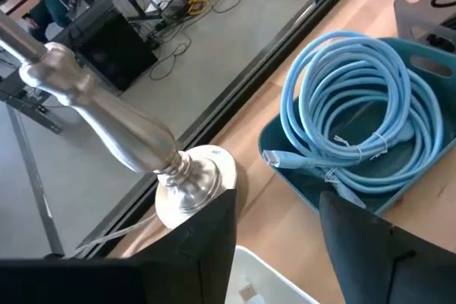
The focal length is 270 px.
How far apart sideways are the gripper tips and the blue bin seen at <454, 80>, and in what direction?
Right 7.5 inches
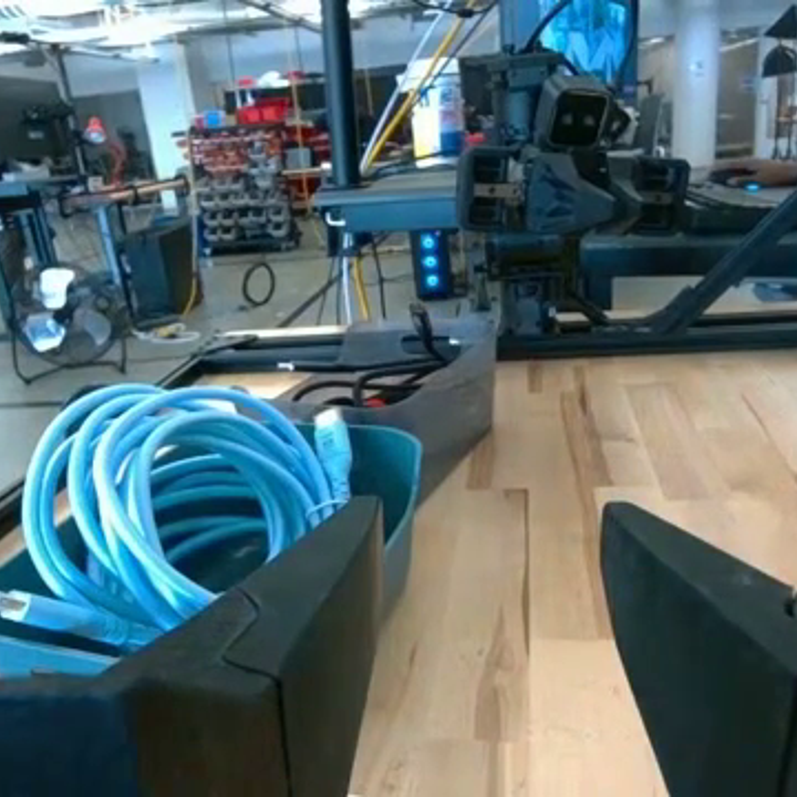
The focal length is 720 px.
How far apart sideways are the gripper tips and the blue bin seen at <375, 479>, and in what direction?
Left 1.5 inches
